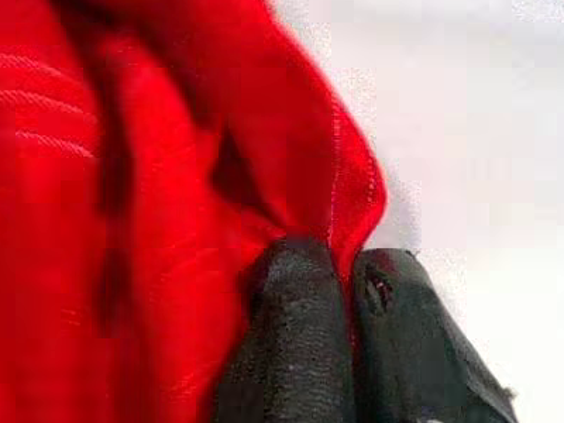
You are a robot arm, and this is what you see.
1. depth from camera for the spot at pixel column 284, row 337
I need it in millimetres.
~65 mm
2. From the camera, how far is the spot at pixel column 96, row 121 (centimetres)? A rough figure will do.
~10 cm
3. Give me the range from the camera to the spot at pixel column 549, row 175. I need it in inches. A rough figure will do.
~5 in
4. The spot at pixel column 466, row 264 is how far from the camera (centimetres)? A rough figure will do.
~12 cm
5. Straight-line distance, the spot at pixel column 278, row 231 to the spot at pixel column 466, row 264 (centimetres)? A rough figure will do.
~4 cm
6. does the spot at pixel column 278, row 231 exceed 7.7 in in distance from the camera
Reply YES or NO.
NO
